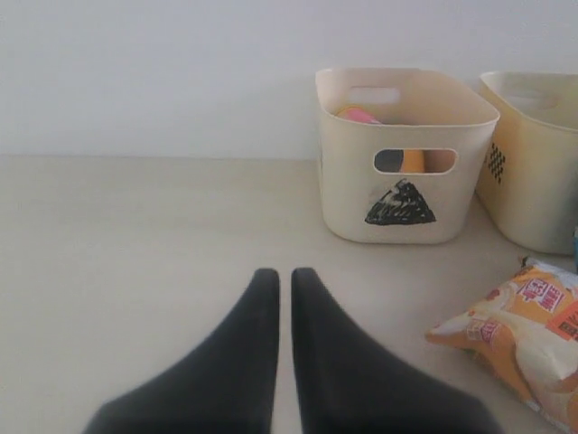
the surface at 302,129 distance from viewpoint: 0.68 m
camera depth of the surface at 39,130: 0.68 m
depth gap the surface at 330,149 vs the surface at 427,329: 0.08 m
